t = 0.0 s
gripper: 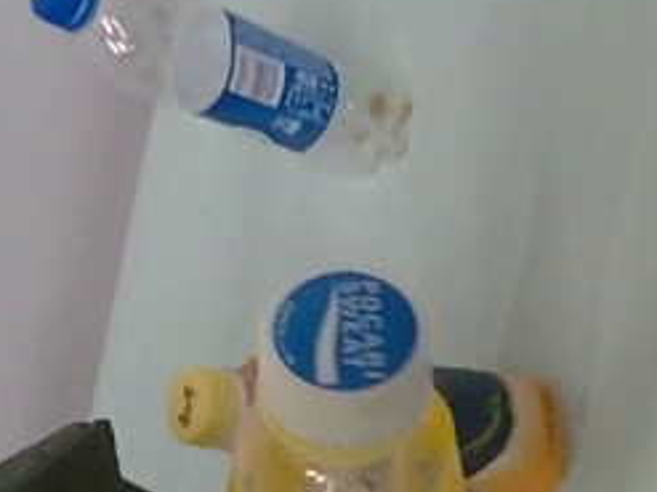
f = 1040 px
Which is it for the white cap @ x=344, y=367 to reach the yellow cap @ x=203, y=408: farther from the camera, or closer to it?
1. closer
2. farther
2.
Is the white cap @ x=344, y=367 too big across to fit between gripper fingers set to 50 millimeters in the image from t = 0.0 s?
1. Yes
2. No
2.
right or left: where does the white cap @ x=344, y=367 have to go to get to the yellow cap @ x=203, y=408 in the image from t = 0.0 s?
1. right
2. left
2.
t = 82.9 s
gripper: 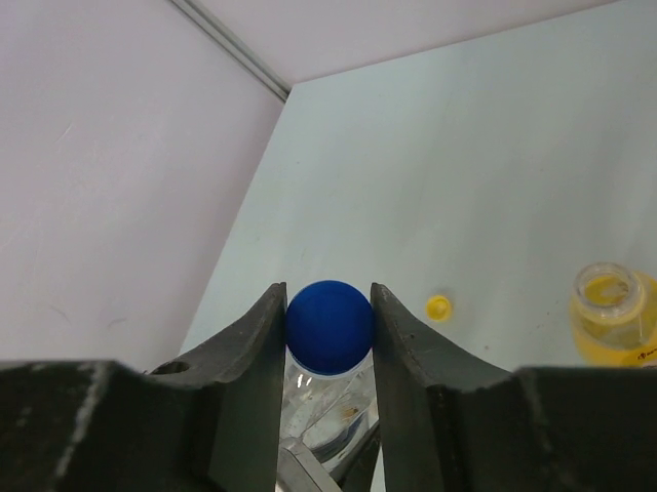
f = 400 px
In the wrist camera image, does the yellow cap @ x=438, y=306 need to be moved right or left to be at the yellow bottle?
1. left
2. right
2.
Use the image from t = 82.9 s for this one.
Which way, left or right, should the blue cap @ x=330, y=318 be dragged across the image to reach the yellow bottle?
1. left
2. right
2.
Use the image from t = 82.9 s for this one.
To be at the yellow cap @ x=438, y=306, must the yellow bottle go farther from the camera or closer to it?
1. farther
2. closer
1.
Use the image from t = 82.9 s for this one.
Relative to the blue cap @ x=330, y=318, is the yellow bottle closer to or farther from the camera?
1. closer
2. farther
2.
